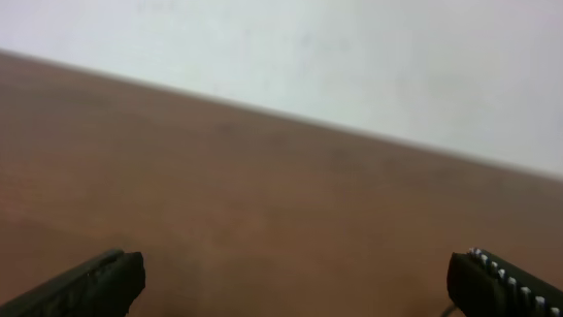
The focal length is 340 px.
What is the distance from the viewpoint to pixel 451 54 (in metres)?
0.59

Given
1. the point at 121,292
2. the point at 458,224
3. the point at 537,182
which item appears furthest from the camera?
the point at 537,182

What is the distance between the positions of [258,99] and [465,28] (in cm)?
38.9

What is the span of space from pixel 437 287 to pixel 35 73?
639mm

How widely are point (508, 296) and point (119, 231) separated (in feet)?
1.08

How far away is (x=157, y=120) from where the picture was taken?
20.00 inches

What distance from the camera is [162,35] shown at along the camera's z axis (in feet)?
1.85

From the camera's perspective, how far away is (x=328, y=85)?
0.61m

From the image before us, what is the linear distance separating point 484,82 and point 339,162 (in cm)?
33.9

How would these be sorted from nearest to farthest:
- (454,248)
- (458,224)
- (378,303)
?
(378,303), (454,248), (458,224)

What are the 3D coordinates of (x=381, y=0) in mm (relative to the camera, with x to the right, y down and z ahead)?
(165, -261, 538)

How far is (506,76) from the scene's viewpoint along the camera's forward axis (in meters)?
0.61

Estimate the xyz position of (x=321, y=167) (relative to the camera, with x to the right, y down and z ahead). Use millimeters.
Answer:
(61, 14, 511)

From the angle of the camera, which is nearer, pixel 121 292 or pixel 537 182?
pixel 121 292

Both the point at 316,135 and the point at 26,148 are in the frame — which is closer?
the point at 26,148

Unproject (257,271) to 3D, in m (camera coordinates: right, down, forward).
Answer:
(-0.023, 0.109, 0.328)

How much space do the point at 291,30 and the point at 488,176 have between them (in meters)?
0.47

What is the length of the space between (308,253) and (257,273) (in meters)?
0.06

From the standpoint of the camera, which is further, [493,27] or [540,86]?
[540,86]

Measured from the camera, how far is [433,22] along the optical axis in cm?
55.6

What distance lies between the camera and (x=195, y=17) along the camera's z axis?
21.59 inches

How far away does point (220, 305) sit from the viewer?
290 mm

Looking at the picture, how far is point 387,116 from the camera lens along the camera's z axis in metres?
0.65
